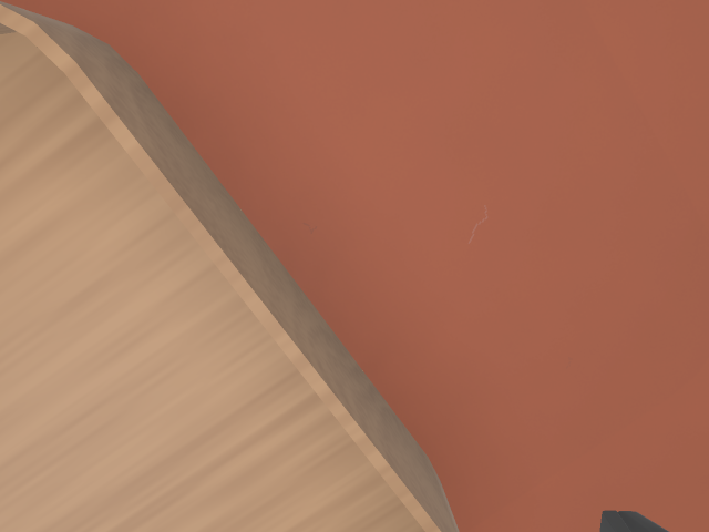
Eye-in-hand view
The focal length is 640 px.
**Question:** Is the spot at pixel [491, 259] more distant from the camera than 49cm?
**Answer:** No

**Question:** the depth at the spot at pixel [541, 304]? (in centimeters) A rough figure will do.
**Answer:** Somewhere near 21cm.

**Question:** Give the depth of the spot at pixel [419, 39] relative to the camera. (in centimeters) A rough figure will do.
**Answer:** Around 18cm.

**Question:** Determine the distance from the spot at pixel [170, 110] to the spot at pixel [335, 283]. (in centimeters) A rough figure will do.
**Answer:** Just about 7cm.

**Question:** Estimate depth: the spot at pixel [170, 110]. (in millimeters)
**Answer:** Depth: 182mm.

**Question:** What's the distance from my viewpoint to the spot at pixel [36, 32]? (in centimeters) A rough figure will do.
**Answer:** Its depth is about 13cm.

